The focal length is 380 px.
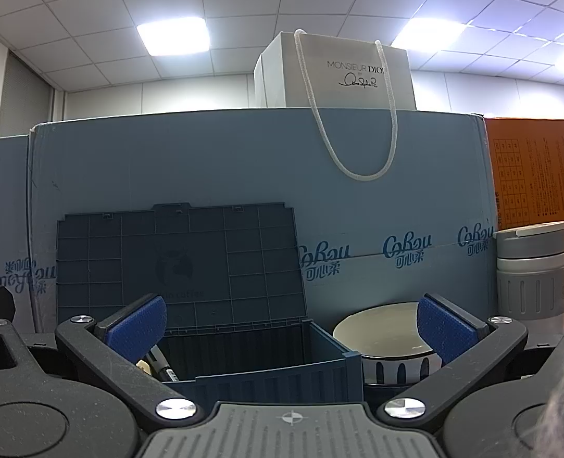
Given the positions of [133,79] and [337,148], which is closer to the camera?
[337,148]

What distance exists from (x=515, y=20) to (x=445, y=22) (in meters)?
0.726

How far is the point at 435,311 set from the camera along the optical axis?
0.113m

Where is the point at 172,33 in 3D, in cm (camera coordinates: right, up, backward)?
(-97.1, 169.1, -299.7)

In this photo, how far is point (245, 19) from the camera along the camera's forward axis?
291.7 centimetres

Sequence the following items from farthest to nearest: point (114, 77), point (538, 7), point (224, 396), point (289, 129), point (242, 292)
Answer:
1. point (114, 77)
2. point (538, 7)
3. point (289, 129)
4. point (242, 292)
5. point (224, 396)

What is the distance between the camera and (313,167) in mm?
343

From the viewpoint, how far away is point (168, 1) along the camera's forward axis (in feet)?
8.211

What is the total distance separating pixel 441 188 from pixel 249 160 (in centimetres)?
19.4

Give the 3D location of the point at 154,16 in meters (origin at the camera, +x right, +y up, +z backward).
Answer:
(-1.042, 1.696, -2.679)

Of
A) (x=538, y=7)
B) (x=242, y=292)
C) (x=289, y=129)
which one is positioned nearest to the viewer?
(x=242, y=292)

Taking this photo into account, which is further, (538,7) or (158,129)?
(538,7)

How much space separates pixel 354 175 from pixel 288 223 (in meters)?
0.077

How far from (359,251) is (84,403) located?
0.308m

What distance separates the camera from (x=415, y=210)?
0.361m

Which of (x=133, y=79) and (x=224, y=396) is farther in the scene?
(x=133, y=79)

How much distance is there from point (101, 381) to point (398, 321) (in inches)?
11.47

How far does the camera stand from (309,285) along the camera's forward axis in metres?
0.335

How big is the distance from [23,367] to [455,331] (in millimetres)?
107

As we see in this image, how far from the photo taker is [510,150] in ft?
1.393

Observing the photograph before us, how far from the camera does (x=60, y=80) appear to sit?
350.0 centimetres

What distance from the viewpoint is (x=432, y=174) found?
36.8cm

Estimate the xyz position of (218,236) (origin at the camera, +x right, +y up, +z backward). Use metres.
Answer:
(-0.052, -0.006, -0.315)
